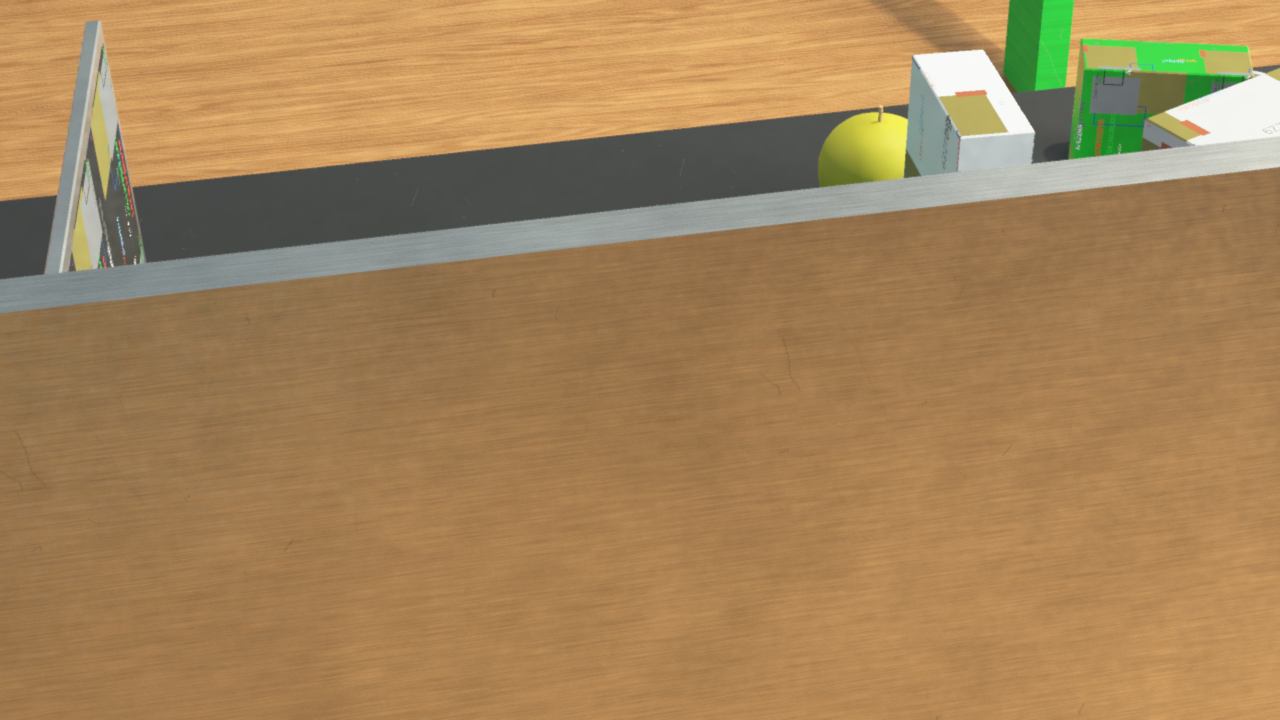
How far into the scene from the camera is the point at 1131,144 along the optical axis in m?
1.75

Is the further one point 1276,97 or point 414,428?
point 1276,97

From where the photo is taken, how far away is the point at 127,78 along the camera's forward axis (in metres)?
3.41

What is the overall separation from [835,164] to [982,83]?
8.35 inches

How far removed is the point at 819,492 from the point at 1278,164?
19.0 centimetres

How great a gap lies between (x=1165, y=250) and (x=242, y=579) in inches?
12.89

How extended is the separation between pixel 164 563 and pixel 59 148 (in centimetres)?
230.1

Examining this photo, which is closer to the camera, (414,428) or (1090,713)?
(414,428)

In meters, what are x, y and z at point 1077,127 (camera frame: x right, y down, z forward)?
(0.241, -0.128, 1.744)

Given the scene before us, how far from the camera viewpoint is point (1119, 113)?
1.74 m

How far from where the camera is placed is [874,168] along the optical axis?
187.2cm

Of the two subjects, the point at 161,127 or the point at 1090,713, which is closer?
the point at 1090,713

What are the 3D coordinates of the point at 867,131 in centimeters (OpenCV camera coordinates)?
(13.5, -13.6, 188.2)

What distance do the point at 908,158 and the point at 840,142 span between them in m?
0.15

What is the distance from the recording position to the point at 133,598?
1039 millimetres

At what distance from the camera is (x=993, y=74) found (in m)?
1.69

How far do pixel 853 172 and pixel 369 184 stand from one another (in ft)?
0.99

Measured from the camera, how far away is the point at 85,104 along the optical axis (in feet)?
5.14

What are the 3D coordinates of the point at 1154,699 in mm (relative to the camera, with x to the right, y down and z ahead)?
(191, 126, 1177)

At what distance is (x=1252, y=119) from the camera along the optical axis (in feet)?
4.79

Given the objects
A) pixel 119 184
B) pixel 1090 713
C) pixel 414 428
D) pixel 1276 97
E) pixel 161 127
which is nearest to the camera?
pixel 414 428

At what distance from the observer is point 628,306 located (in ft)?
3.36

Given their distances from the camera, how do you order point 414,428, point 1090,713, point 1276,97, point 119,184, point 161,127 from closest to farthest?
point 414,428, point 1090,713, point 1276,97, point 119,184, point 161,127
